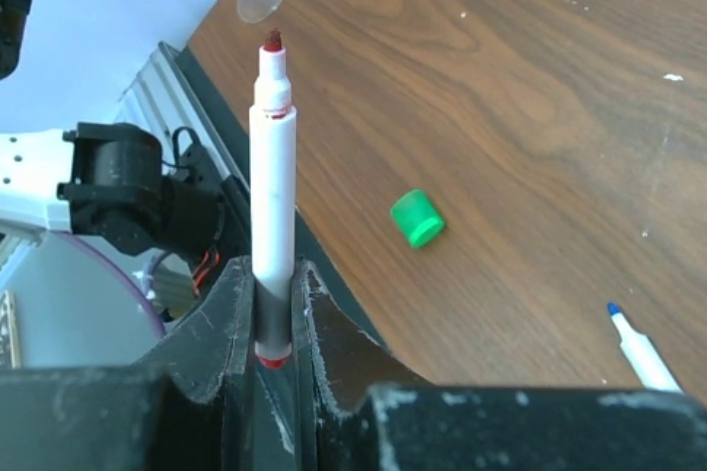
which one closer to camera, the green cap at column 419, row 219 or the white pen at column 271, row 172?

the white pen

